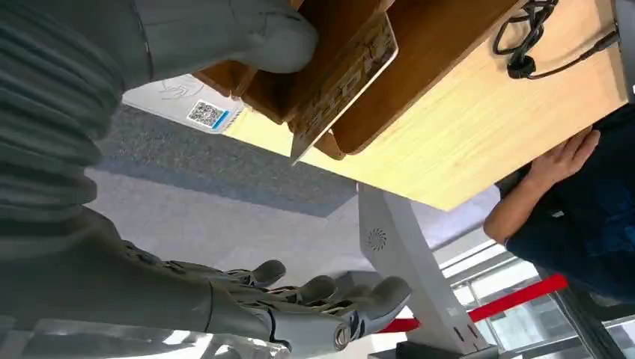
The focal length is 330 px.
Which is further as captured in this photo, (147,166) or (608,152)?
(147,166)

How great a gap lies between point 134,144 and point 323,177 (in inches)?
36.21

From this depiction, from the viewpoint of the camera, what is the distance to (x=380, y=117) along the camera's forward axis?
144 millimetres

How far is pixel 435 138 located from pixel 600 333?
119.47 inches

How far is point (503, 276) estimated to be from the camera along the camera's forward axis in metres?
3.635

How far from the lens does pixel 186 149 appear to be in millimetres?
1362

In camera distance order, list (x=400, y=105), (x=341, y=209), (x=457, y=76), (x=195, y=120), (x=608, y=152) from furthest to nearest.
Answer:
(x=341, y=209) > (x=608, y=152) > (x=457, y=76) > (x=195, y=120) > (x=400, y=105)

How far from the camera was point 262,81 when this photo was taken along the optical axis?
0.507 ft

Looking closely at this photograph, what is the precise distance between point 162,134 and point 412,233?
3.476ft

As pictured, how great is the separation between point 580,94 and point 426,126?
0.700 feet

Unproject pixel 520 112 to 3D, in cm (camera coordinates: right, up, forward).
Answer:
(25.3, 8.7, 40.5)

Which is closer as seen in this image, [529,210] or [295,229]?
[529,210]

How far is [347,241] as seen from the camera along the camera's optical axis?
8.688ft

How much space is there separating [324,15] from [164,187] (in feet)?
5.143

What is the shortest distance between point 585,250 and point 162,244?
198.6 centimetres

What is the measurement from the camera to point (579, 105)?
428 mm

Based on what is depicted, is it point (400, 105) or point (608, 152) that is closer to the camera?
point (400, 105)

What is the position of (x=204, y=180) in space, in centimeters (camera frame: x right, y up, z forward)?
(-55.1, 0.5, 156.3)

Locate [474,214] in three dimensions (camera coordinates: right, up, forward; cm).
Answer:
(126.8, -26.7, 263.4)

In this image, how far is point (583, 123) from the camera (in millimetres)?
469

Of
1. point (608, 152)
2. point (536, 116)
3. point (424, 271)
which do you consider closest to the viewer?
point (536, 116)

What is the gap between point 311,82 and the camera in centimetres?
14.2

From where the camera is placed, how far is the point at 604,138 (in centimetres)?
64.7
